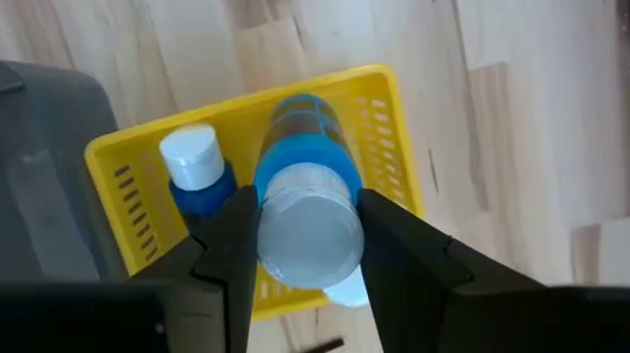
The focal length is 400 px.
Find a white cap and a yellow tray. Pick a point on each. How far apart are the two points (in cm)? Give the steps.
White cap: pixel (190, 151), depth ≈ 18.3 cm
Yellow tray: pixel (126, 163), depth ≈ 21.7 cm
Gap in the image plane ≈ 4.3 cm
Depth gap = 21.7 − 18.3 = 3.4 cm
Total distance = √(gap in the image plane² + depth gap²) = √(4.3² + 3.4²) = 5.5 cm
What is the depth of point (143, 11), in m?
0.235
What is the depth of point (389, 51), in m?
0.236
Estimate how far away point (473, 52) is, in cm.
23.4
